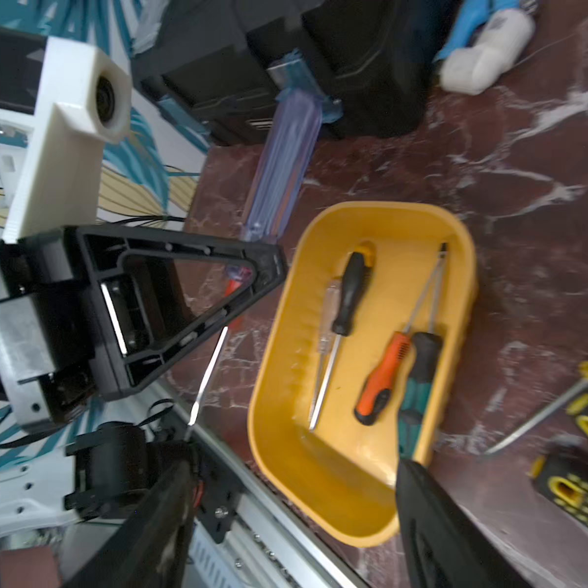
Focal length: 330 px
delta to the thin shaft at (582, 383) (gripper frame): right by 194mm, down by 64mm, forward by 112mm
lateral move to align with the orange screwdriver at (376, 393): right by 72mm
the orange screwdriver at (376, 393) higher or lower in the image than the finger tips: higher
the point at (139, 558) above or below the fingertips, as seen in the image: below
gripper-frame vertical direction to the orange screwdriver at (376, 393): down
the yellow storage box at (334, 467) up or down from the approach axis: down
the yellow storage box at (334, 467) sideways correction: right by 39mm
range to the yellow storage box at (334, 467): 317mm
